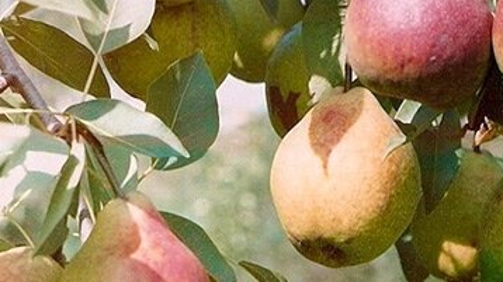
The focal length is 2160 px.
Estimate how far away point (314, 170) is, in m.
1.056
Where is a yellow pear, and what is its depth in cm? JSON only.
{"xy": [344, 181], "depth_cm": 105.0}
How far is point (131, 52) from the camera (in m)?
1.153
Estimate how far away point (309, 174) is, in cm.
105.6
